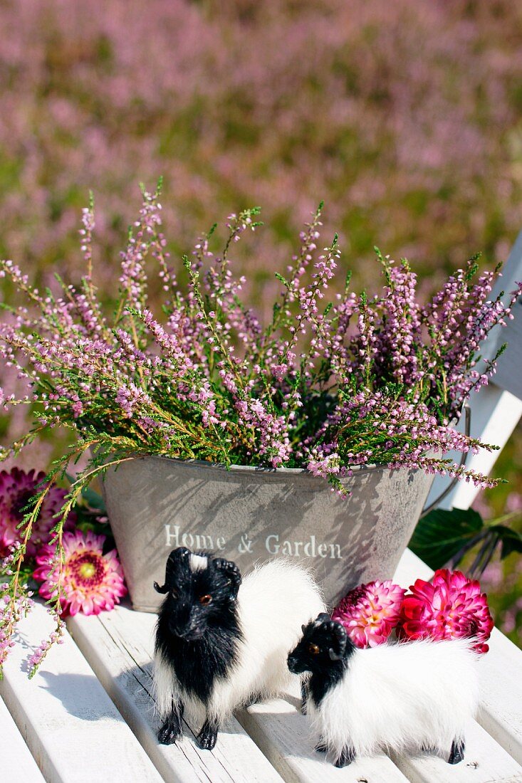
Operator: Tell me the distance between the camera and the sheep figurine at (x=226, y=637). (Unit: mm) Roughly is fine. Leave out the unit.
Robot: 875
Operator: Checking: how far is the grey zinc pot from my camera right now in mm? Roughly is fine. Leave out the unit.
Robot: 983
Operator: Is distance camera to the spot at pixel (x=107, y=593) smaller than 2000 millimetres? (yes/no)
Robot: yes
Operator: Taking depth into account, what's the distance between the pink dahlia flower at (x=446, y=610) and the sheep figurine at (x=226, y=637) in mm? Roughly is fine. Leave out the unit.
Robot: 192
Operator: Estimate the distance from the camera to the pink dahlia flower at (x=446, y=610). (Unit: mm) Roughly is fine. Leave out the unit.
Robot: 979
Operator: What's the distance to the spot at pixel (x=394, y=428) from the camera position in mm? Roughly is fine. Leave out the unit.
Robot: 933
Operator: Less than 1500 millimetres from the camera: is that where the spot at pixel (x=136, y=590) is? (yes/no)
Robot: yes
